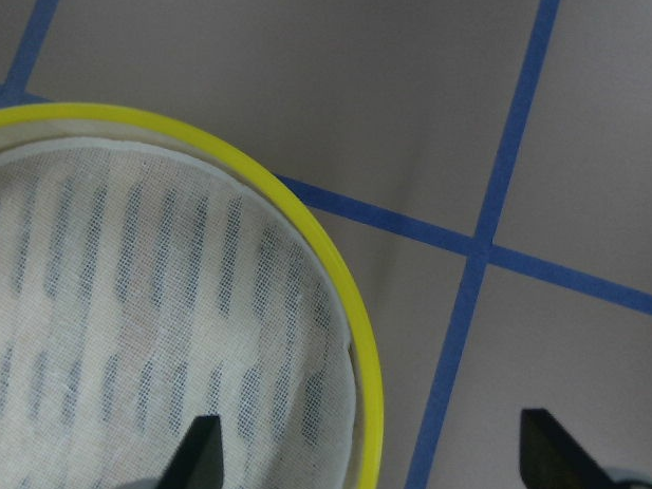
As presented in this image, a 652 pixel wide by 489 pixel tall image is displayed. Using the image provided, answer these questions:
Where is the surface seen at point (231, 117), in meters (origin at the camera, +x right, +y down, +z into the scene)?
(-0.045, -0.060, 0.232)

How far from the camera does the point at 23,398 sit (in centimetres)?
19.7

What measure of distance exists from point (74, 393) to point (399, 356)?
0.458 ft

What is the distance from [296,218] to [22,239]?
4.51 inches

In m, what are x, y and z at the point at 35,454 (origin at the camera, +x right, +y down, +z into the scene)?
(-0.115, 0.084, 0.196)

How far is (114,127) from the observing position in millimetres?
184

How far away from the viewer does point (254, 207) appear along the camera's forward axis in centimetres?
20.6

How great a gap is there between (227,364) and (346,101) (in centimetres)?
13.3

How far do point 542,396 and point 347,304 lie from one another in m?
0.118

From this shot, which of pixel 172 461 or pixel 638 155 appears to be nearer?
pixel 172 461

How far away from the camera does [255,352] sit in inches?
8.01

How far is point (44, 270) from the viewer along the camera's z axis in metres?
0.201

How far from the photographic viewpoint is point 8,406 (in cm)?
19.6

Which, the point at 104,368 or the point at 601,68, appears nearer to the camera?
the point at 104,368

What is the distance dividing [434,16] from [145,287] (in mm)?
188

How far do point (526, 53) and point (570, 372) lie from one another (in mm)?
159

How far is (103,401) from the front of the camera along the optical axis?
0.199 meters

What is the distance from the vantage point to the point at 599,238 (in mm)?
237

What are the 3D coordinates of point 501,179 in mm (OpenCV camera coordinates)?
(86, -32, 237)

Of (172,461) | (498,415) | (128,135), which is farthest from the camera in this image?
(498,415)

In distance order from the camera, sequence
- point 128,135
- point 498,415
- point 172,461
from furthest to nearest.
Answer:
point 498,415
point 128,135
point 172,461

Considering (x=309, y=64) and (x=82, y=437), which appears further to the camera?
(x=309, y=64)

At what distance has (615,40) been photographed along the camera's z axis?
245 millimetres
